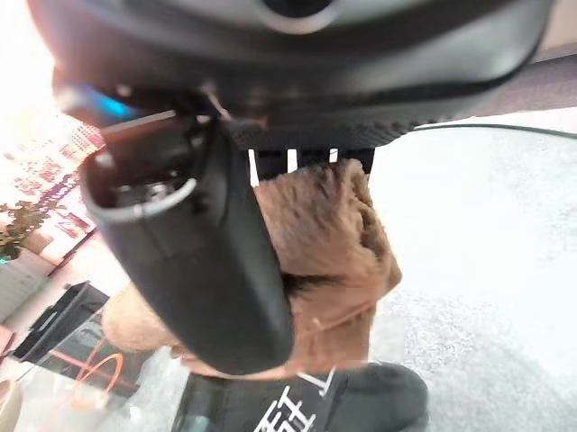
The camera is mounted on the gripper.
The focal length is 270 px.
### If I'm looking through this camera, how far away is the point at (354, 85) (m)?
Depth: 0.051 meters.

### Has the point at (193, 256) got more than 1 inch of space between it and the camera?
Yep

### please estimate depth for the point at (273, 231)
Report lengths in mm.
91 millimeters, roughly.

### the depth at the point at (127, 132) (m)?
Estimated at 0.051 meters.

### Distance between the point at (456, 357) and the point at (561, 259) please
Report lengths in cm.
About 21.9 centimeters.

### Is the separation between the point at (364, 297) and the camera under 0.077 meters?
Nope

